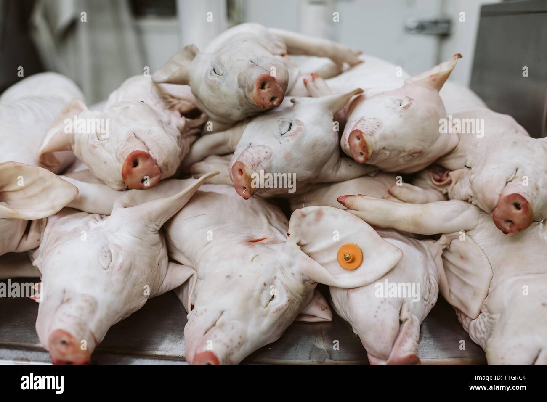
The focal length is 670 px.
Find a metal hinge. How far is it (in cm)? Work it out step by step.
Pixel: (428, 26)
Edges: (404, 26), (450, 27)
Size in the image = sqrt((450 - 404)^2 + (27 - 26)^2) = 46 px
True size ≈ 13.0 cm
Distance from the camera = focal length * true size / size in the image = 670 * 13.0 / 46 = 189.3 cm
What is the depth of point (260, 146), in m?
0.826
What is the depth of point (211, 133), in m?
0.960
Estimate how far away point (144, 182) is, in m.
0.823
